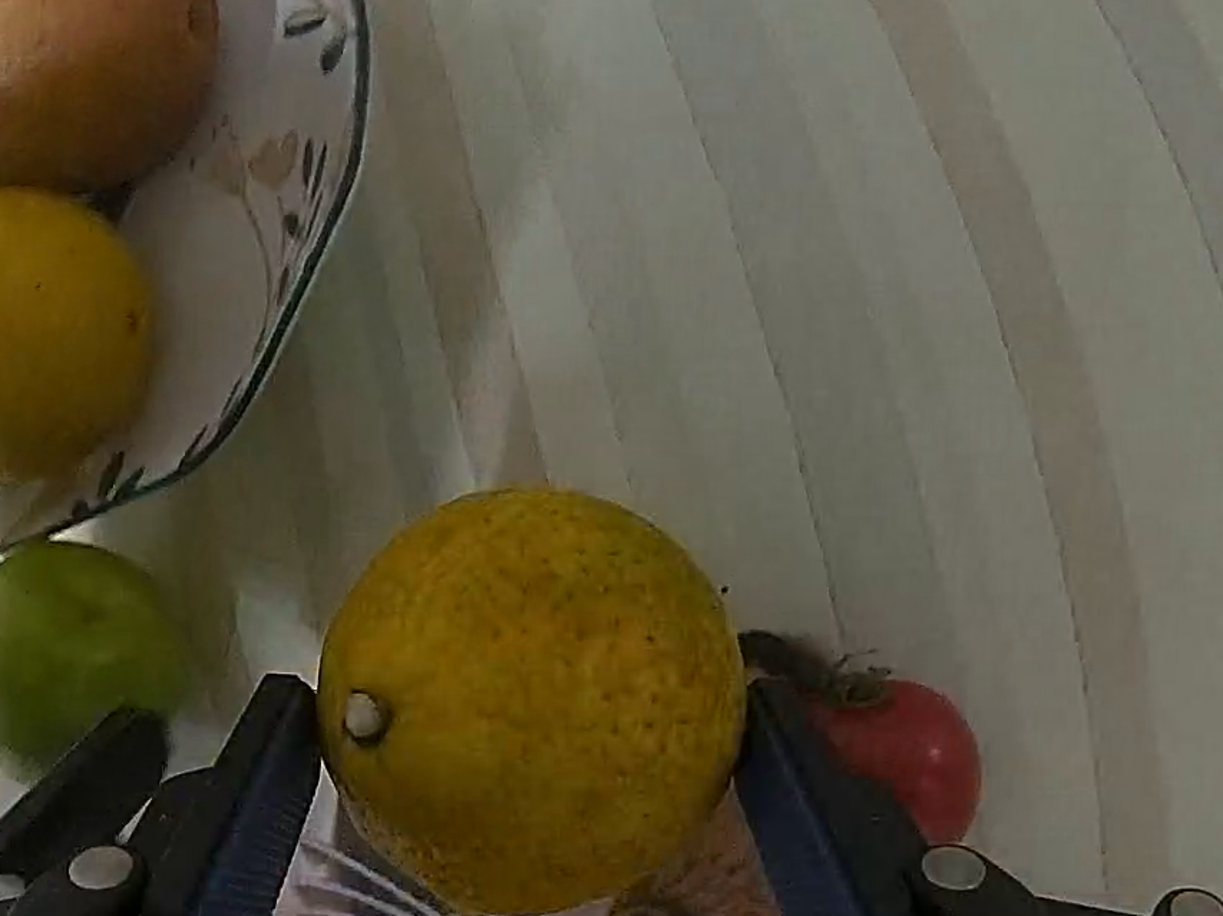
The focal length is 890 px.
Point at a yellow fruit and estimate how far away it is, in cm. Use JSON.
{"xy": [532, 673], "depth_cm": 9.4}
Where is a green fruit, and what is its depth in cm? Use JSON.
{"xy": [63, 634], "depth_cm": 15.7}
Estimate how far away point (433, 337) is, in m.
0.169
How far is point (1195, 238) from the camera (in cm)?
10.9
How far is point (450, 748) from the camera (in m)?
0.092
